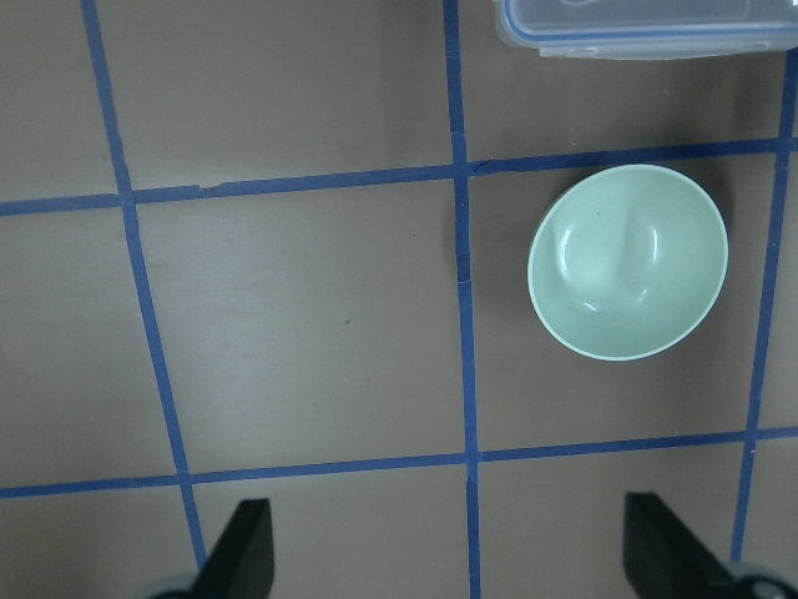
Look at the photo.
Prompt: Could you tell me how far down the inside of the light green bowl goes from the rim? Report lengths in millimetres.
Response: 53

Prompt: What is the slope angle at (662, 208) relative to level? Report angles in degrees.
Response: 57

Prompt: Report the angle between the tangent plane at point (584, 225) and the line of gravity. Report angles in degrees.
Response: 86

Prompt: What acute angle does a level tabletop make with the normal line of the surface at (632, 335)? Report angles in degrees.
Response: 19

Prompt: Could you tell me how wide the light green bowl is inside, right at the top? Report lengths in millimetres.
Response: 127

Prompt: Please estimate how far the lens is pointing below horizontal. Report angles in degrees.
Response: 73

